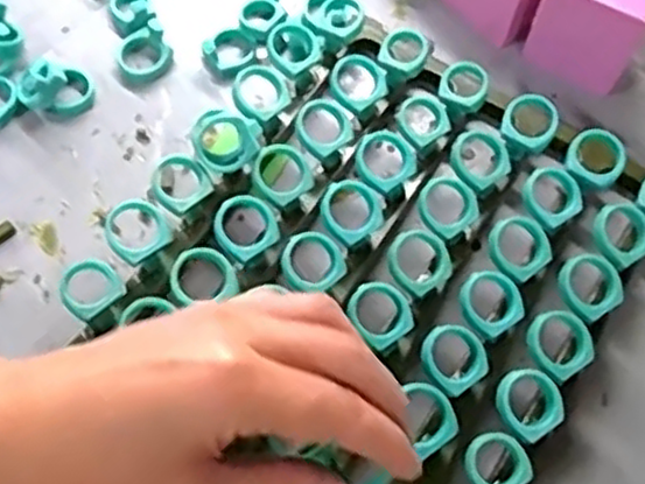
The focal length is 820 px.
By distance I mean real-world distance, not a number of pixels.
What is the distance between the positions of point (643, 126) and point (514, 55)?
0.08 m

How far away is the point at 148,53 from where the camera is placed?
46.4 centimetres

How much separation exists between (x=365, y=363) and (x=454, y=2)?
0.27 meters

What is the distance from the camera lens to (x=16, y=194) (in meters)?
0.43

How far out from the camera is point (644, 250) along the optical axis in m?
0.40

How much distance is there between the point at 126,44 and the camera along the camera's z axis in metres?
0.47

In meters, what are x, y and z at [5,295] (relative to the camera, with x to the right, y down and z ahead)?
(-0.156, 0.026, 0.408)

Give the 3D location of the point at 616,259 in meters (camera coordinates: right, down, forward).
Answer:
(0.140, 0.008, 0.391)

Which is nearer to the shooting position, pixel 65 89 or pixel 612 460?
pixel 612 460

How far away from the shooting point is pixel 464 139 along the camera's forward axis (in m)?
0.41

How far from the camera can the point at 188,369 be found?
0.26 m

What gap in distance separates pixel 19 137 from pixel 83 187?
0.161 ft

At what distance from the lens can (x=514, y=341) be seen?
15.30 inches

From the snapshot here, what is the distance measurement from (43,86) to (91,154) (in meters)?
0.04

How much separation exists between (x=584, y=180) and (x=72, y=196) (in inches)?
10.35

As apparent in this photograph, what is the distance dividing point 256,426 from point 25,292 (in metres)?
0.20

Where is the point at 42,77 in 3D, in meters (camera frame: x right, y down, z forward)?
(-0.148, -0.087, 0.434)

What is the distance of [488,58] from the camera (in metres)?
0.47

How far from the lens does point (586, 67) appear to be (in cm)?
45.9

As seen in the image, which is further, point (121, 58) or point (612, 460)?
point (121, 58)
